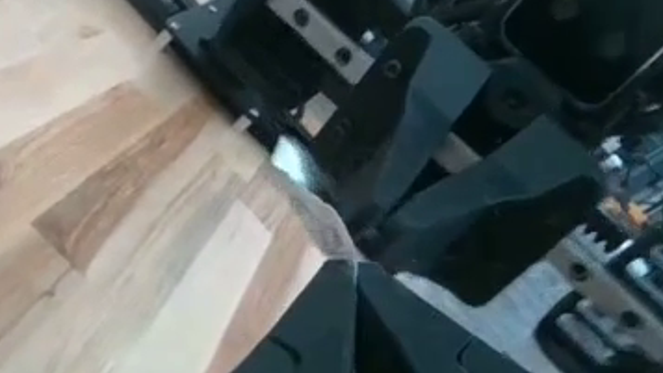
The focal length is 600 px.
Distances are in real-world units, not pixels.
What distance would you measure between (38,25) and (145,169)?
0.133 metres

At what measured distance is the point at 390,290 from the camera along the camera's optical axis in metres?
0.093

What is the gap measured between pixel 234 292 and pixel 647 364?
292mm

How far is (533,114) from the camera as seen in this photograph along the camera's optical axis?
186mm

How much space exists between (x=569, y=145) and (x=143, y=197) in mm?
302

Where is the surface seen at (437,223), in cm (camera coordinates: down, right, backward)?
(0.9, 2.5, -14.7)

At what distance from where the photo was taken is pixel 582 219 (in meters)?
0.179

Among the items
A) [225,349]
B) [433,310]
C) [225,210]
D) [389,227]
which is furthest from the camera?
[225,210]

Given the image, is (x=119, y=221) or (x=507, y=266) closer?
(x=507, y=266)

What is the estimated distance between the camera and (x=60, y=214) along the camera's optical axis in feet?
1.109

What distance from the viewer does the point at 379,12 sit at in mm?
201

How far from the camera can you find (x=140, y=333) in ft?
1.096

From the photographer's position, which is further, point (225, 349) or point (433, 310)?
point (225, 349)

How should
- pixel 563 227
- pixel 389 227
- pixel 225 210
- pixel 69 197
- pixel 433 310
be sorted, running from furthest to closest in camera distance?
1. pixel 225 210
2. pixel 69 197
3. pixel 563 227
4. pixel 389 227
5. pixel 433 310

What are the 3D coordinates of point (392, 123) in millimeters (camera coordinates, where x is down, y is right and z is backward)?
(-17, 16, -162)

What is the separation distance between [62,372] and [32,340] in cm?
2.1

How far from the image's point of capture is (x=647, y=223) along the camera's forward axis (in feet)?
0.604

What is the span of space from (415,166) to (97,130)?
31.8cm

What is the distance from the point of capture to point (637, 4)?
0.608ft

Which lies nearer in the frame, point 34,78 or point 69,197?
point 69,197

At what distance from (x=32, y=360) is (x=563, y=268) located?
23.4cm

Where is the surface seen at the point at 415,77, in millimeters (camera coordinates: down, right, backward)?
(-30, 23, -167)

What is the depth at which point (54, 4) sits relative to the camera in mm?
457
